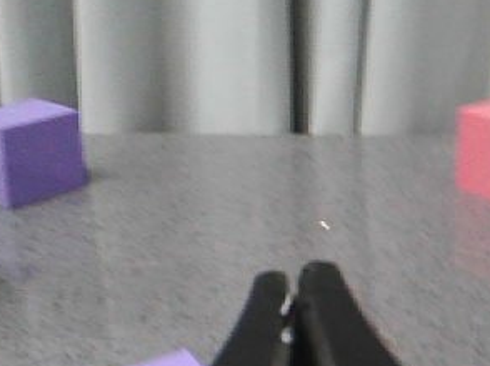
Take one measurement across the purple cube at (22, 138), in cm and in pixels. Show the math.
True span ~ 7.7 cm
Endpoints: (16, 102), (33, 201)
Span in pixels = sqrt((33 - 16)**2 + (201 - 102)**2) = 100 px
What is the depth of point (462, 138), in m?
0.565
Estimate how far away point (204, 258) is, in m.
0.484
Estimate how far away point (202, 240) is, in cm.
51.0
